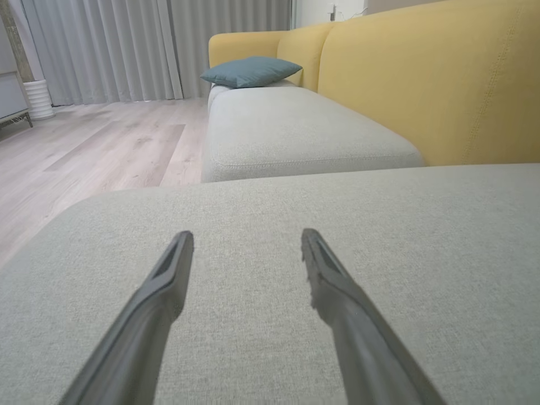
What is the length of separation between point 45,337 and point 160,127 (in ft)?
7.483

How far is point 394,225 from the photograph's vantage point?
335 millimetres

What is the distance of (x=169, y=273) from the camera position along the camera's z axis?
8.0 centimetres

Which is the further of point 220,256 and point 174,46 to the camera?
point 174,46

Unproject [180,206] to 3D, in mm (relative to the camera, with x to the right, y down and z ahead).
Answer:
(-130, 6, 390)

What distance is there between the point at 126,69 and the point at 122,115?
3.001 feet

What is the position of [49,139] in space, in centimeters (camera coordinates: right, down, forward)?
(-173.1, -50.0, 200.4)

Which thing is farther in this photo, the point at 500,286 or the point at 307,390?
the point at 500,286

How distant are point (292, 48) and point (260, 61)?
41.1 centimetres

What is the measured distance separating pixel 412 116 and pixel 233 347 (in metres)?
0.829

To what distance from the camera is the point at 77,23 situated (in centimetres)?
294.6

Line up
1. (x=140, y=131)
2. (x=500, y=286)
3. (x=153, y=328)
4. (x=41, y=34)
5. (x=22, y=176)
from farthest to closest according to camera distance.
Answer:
1. (x=41, y=34)
2. (x=140, y=131)
3. (x=22, y=176)
4. (x=500, y=286)
5. (x=153, y=328)

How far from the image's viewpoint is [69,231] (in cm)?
34.9

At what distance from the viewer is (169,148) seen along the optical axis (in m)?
1.773

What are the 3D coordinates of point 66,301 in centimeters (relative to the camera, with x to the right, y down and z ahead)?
(-19.5, 9.5, 23.9)

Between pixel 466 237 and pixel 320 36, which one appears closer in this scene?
pixel 466 237

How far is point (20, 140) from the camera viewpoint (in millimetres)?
2010

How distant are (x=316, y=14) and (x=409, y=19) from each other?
192.3 centimetres

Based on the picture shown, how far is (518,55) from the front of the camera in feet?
1.877

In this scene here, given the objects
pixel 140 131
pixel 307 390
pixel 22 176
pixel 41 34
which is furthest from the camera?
pixel 41 34

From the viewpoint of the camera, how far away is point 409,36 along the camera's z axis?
834 millimetres

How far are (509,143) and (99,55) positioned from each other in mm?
3938

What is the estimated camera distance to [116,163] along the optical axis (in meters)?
1.543
